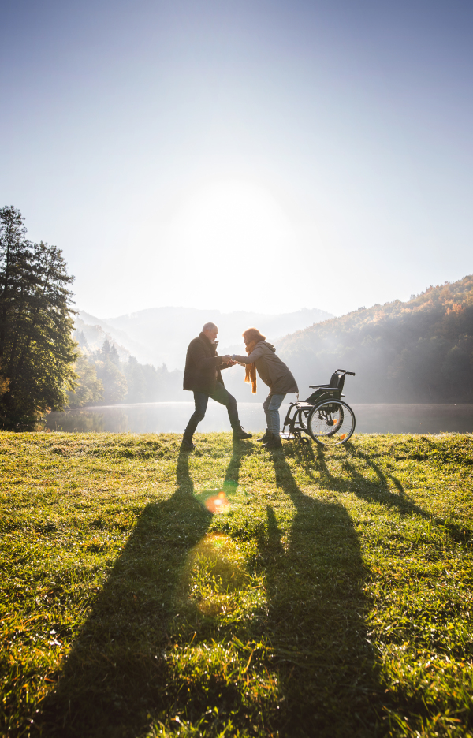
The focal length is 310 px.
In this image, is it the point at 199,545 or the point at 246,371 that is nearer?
the point at 199,545

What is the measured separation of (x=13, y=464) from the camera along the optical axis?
599 cm

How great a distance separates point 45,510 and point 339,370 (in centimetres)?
700

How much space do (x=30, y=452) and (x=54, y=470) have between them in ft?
5.73

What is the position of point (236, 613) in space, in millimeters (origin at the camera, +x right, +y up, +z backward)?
(3, -1746, -2199)

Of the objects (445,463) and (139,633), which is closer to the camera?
(139,633)

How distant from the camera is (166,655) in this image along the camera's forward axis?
5.97 ft

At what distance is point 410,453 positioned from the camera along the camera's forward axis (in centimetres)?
659

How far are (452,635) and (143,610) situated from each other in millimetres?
2079

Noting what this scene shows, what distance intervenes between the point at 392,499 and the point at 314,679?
321 cm

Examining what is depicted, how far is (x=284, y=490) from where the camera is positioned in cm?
498

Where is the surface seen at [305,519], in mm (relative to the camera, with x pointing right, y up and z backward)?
(836, -1829, -3725)

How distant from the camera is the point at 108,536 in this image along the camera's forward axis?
10.8 ft

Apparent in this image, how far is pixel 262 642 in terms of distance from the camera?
6.39ft

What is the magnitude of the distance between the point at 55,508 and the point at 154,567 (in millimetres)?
1978

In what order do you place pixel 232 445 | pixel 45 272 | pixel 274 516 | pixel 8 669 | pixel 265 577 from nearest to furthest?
pixel 8 669 → pixel 265 577 → pixel 274 516 → pixel 232 445 → pixel 45 272

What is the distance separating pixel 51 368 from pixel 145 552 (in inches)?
1083

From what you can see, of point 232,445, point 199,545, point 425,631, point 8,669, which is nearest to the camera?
point 8,669

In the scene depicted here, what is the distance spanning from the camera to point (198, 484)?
5309 mm

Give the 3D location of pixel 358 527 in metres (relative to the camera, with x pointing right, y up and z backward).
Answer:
(1.36, -1.78, -3.44)

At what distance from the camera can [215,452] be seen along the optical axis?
24.0 feet

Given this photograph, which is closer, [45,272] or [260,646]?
[260,646]

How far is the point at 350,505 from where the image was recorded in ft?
13.7
